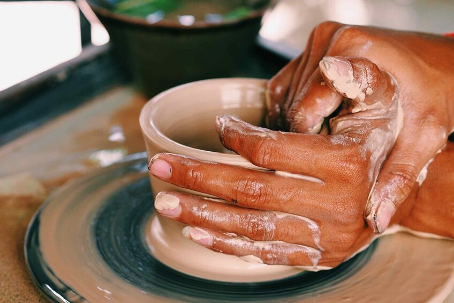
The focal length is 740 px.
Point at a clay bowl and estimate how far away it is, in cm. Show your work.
Location: (202, 142)
Edge pixels: (198, 81), (208, 279)
Span in pixels = sqrt((208 - 198)^2 + (279 - 81)^2) = 198 px
Physical span: about 11.5 cm
Distance = focal length * physical span / span in pixels = 740 * 11.5 / 198 = 43.0 cm
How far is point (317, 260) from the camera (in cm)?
39.0
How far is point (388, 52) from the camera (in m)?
0.405
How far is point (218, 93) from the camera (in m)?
0.460
